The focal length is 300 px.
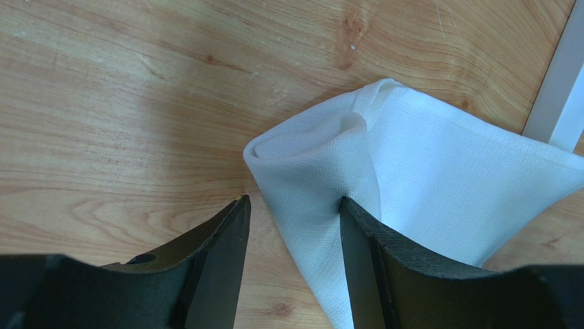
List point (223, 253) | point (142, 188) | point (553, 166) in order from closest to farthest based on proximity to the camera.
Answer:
point (223, 253) → point (142, 188) → point (553, 166)

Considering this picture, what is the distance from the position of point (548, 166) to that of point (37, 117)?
27.6 centimetres

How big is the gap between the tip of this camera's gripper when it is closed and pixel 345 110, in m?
0.05

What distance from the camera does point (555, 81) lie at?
0.19 meters

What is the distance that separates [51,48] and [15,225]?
3.06 inches

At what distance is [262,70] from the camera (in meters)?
0.14

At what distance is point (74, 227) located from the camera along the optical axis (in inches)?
5.33

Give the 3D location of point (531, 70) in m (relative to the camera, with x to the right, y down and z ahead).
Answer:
(0.155, -0.063, 0.193)

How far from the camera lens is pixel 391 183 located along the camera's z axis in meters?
0.18

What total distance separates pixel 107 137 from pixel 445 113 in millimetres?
177

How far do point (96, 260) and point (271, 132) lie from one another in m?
0.11

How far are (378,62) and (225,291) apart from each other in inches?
5.16

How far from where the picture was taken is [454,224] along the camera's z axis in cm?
20.3

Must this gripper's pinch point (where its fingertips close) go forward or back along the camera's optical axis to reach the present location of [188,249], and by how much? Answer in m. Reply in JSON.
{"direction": "back", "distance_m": 0.067}

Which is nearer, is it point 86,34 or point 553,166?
point 86,34

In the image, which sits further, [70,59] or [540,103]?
[540,103]

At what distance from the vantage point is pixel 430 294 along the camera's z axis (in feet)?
0.16

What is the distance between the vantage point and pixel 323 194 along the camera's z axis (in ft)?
0.48

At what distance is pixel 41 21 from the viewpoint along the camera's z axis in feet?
0.35

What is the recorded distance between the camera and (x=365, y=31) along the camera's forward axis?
0.486 ft

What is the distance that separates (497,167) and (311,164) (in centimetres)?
13.5

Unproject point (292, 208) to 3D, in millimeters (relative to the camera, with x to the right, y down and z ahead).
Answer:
(-2, 21, 149)

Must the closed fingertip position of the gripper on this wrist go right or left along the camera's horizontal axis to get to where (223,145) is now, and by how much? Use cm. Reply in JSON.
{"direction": "left", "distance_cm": 3.5}

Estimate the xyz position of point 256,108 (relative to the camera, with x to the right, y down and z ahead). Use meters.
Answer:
(-0.020, -0.028, 0.144)

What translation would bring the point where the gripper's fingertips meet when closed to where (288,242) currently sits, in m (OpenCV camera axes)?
(-0.003, 0.023, 0.013)

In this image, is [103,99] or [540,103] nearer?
[103,99]

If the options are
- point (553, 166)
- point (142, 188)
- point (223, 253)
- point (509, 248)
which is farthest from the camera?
point (509, 248)
